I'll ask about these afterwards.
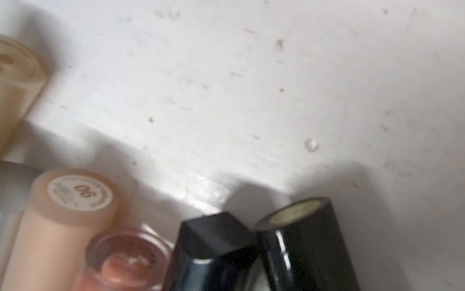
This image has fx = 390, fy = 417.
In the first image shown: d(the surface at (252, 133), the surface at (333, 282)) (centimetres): 4.0
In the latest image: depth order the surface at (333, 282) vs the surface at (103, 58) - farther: surface at (103, 58)
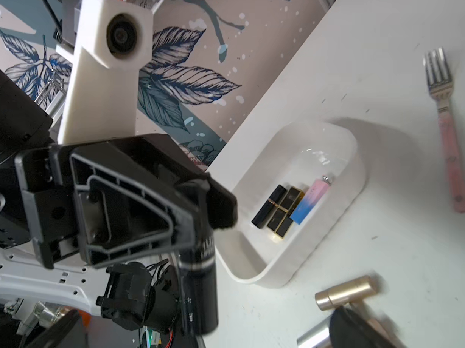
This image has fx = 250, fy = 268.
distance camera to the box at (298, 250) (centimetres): 33.7
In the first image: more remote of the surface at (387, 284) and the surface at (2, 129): surface at (2, 129)
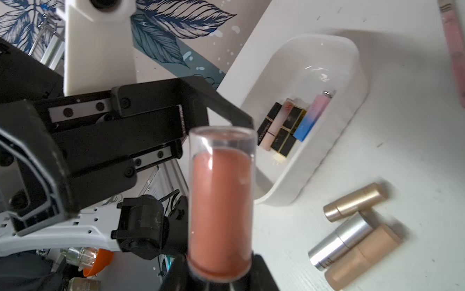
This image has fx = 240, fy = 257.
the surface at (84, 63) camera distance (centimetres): 14.6
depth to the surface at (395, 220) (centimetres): 26.0
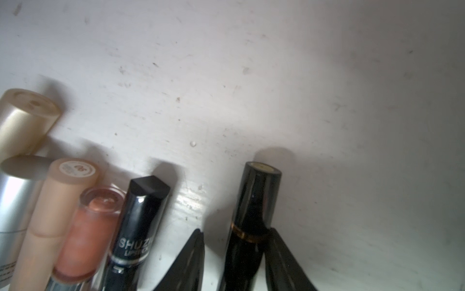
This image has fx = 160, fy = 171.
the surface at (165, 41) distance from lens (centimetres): 8.7
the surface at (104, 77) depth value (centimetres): 9.1
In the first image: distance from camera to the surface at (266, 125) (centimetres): 10.2
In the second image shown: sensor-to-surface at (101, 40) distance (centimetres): 12.4
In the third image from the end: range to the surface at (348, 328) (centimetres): 8.6
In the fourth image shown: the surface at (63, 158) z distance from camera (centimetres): 8.9
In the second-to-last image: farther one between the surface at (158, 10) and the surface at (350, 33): surface at (158, 10)
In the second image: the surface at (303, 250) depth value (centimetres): 34.3
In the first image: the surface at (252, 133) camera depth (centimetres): 10.4
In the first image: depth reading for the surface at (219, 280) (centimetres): 9.6
